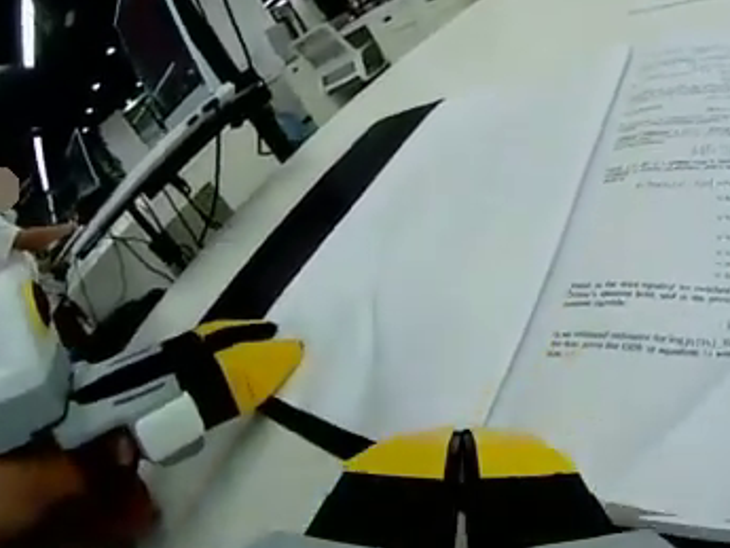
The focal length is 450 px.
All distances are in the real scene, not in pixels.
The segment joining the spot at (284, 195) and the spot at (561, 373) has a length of 40.3 centimeters.
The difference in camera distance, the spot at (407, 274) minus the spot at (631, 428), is 12.1 centimeters.
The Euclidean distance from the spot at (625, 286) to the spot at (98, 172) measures 150.5 centimeters.
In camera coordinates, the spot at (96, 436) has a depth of 16.0 centimeters.
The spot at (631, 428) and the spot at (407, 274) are 13.4 centimeters apart.
